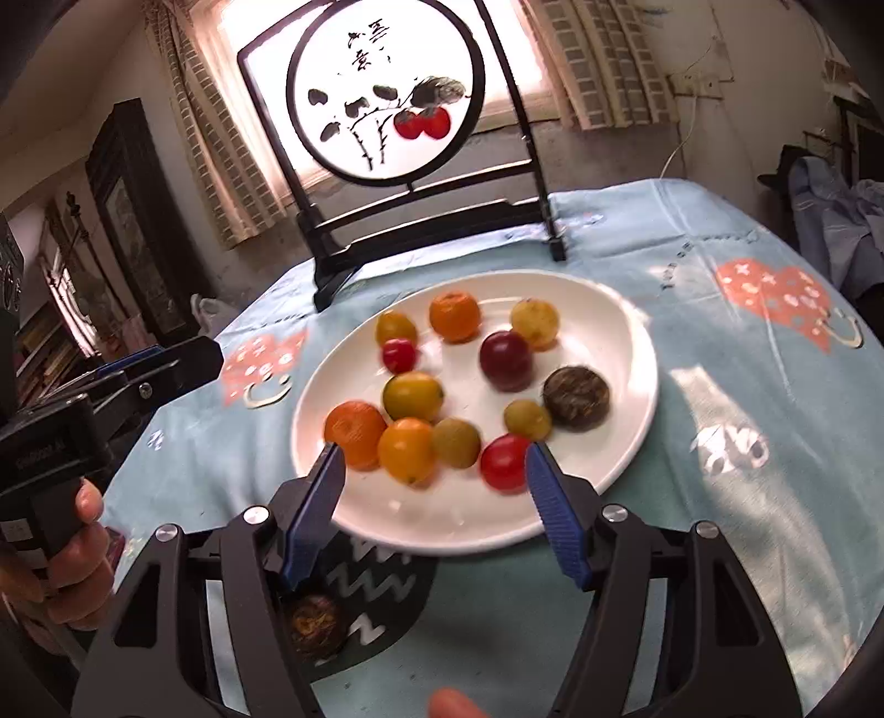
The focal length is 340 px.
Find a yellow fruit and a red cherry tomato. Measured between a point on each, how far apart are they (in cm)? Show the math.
Yellow fruit: pixel (415, 395), depth ≈ 21.4 cm
Red cherry tomato: pixel (501, 462), depth ≈ 16.3 cm
Difference in the image plane ≈ 5.5 cm
Depth difference = 21.4 - 16.3 = 5.1 cm
Total distance = √(difference in the image plane² + depth difference²) = √(5.5² + 5.1²) = 7.5 cm
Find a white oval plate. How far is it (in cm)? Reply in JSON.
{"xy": [458, 515], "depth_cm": 17.2}
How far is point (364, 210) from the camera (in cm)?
44.6
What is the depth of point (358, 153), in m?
0.408
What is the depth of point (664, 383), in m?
0.176
